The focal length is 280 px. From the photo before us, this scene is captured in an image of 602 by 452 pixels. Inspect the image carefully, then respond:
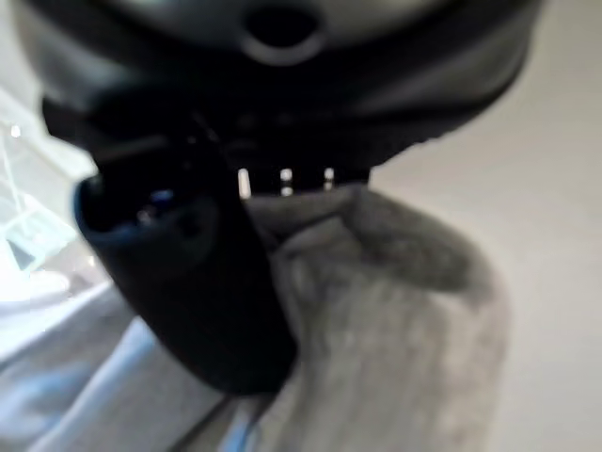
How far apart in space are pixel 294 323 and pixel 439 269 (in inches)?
1.48

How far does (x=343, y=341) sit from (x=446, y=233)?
0.124 ft

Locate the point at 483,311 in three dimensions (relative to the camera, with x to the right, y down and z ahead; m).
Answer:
(0.043, 0.018, 0.066)

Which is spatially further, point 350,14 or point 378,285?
point 378,285

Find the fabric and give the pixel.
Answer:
[395, 358]

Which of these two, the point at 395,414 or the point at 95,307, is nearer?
the point at 395,414

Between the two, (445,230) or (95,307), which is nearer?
(445,230)

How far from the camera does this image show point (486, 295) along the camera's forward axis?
6.7cm

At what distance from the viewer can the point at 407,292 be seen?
6.7 cm

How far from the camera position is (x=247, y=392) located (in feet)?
0.249

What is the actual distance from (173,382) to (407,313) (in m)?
0.061

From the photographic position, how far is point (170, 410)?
7.2 centimetres

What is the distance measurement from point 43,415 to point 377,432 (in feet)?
0.352

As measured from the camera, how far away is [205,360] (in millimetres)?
69

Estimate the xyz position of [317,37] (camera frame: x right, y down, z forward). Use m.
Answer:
(0.003, -0.030, 0.043)

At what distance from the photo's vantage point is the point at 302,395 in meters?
0.068

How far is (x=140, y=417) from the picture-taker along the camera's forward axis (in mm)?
71

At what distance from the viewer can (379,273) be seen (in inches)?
2.74
